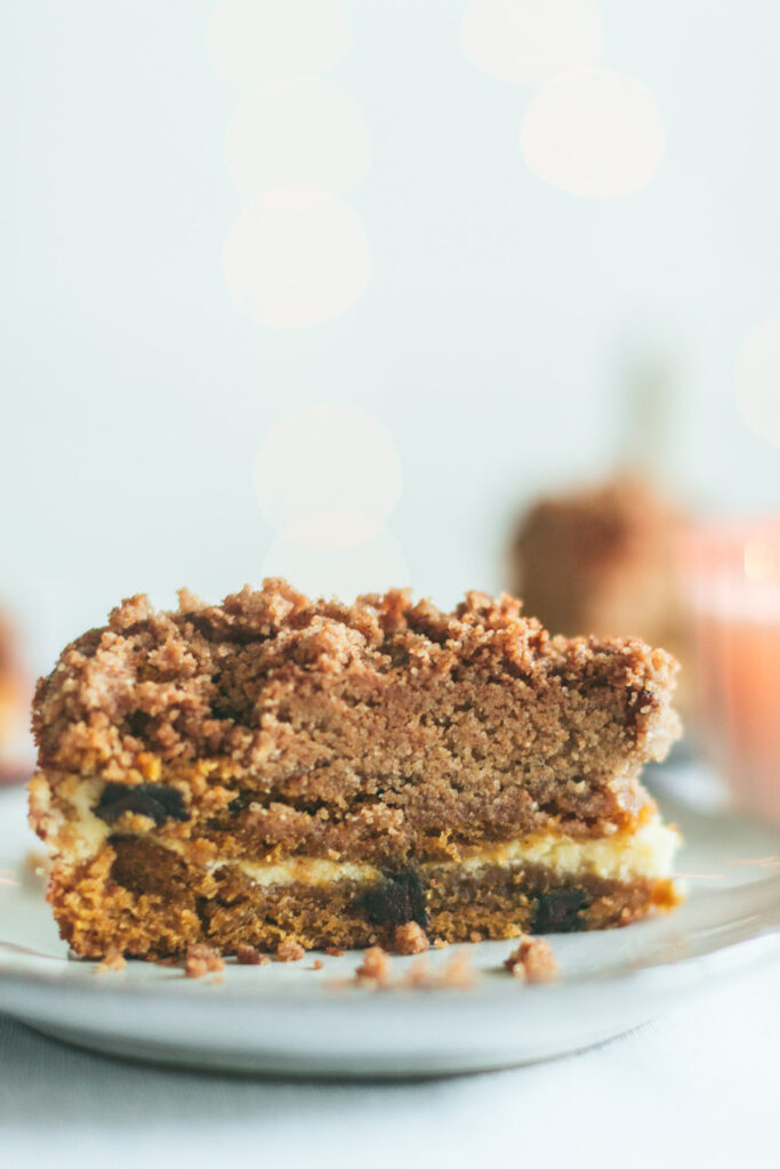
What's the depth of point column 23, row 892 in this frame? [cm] That's 29.3 centimetres.
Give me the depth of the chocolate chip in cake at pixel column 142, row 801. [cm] Depth: 26.6 centimetres.
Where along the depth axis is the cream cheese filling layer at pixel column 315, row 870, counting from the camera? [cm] Around 27.9 centimetres.
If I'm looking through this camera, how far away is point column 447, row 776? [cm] Point column 447, row 776 sits about 28.0 centimetres away.
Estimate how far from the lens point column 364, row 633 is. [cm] Around 28.3 centimetres.
